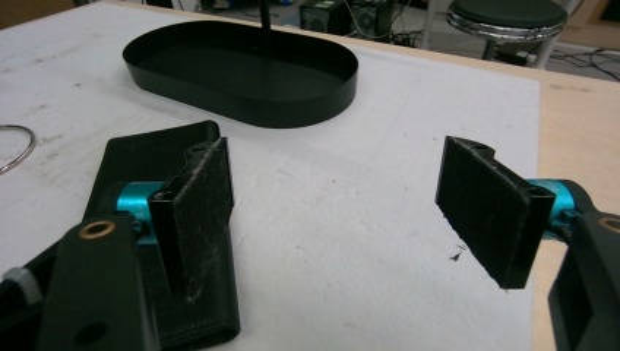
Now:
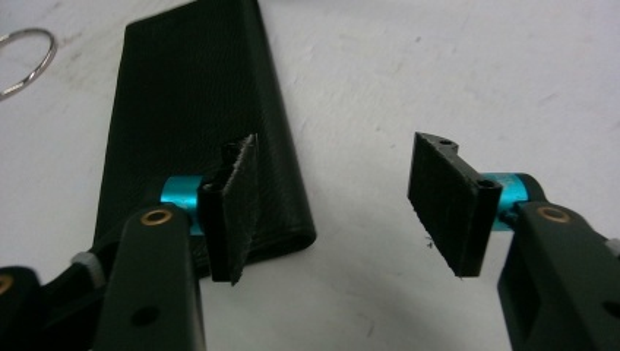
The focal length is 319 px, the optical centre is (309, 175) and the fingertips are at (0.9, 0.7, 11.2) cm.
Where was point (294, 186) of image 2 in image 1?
[228, 289]
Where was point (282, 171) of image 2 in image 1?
[221, 277]
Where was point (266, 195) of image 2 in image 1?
[206, 295]
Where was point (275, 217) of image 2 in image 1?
[210, 314]
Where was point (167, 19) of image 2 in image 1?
[145, 140]
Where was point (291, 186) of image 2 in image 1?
[226, 289]
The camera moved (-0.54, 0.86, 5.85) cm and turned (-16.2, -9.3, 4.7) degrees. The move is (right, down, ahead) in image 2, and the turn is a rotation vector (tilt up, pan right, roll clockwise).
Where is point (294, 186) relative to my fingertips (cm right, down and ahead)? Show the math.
Match in image 1: (228, 289)
Lens distortion: small, but there's too little parallax to triangulate reliably
Depth by eye ≈ 13.1 cm
Right of the camera = (x − centre x) × depth / focal length = (294 − 309) × 13.1 / 319 = -0.6 cm
Down from the camera = (y − centre y) × depth / focal length = (186 − 175) × 13.1 / 319 = 0.5 cm
Offset = (right, down, depth) − fingertips = (-0.6, 0.5, 13.1) − (0.9, 0.7, 11.2) = (-1.5, -0.2, 1.9) cm
Between the fingers? no
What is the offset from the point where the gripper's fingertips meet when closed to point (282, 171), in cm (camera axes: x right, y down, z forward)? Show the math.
Match in image 1: (221, 277)
Lens distortion: small
Corrected for the turn = (221, 277) rotated by (16.2, 9.3, -4.7) degrees = (282, 186)
Shift in y = 186 − 171 = 15 px
Pixels from centre = 186 − 175 = 11 px
Depth = (focal length × move down − pixels from centre × move ahead) / shift = (319 × 0.86 − 11 × 5.85) / 15 = (274.34 − 64.35) / 15 = 209.99 / 15 = 14.0 cm
Right of the camera = (x − centre x) × depth / focal length = (282 − 309) × 14.0 / 319 = -1.2 cm
Down from the camera = (y − centre y) × depth / focal length = (171 − 175) × 14.0 / 319 = -0.2 cm
Offset = (right, down, depth) − fingertips = (-1.2, -0.2, 14.0) − (0.9, 0.7, 11.2) = (-2.1, -0.9, 2.8) cm
Between the fingers? no
